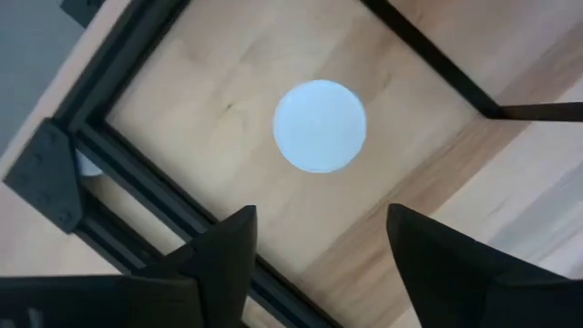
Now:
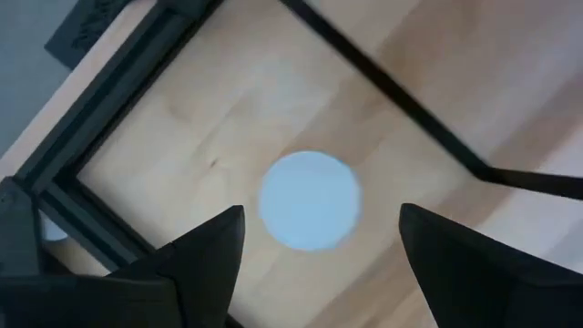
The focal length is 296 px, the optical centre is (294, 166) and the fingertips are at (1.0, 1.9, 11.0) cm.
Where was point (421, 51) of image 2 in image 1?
out of view
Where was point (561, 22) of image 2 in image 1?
out of view
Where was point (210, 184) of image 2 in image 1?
[227, 125]
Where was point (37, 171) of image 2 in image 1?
[71, 114]
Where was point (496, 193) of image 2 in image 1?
[503, 131]
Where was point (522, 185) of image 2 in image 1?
[531, 118]
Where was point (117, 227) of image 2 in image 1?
[144, 166]
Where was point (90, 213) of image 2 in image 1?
[121, 151]
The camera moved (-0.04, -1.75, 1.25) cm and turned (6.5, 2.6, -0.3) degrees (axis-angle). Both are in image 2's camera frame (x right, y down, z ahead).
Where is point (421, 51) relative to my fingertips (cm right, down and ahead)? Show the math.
Same point in image 1: out of view, so can't triangulate
Estimated depth ≈ 18.6 cm
Right of the camera = (x - centre x) * depth / focal length = (421 - 294) * 18.6 / 296 = 8.0 cm
Down from the camera = (y - centre y) * depth / focal length = (51 - 166) * 18.6 / 296 = -7.2 cm
Offset = (right, down, depth) - fingertips = (8.0, -7.2, 18.6) - (1.0, 1.9, 11.0) = (7.0, -9.1, 7.6) cm
Between the fingers? no
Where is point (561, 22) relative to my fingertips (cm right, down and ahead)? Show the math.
Same point in image 1: out of view, so can't triangulate
Estimated depth ≈ 18.2 cm
Right of the camera ≈ 16.6 cm
Down from the camera ≈ -9.0 cm
Offset = (right, down, depth) - fingertips = (16.6, -9.0, 18.2) - (1.0, 1.9, 11.0) = (15.6, -10.9, 7.2) cm
Between the fingers? no
